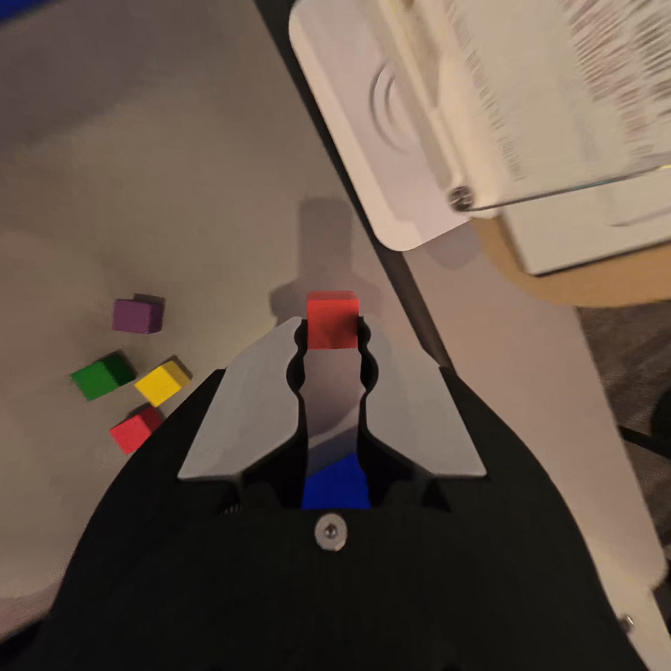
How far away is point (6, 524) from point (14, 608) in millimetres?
79

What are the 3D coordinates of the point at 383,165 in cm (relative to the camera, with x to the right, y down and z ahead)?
(4.5, -15.8, 26.2)

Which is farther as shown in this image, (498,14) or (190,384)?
(190,384)

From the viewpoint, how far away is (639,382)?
1.25 meters

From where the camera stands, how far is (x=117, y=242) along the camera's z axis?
23.5 centimetres

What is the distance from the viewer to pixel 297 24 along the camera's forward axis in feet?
0.77

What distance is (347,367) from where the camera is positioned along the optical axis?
28.2cm

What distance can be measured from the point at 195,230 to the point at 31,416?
0.21 metres

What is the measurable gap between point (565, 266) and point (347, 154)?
204mm

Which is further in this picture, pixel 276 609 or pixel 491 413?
pixel 491 413

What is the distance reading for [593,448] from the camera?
34.5 cm

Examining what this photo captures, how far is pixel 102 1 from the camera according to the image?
0.21 metres

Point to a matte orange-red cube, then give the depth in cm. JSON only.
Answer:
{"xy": [332, 319], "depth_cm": 13.5}

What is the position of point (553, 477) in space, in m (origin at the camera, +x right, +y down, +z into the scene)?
(0.262, 0.172, 0.339)

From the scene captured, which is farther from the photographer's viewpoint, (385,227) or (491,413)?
(385,227)

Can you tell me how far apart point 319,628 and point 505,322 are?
330mm

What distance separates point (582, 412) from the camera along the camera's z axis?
0.34 m

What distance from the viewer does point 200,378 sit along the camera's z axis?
0.847ft
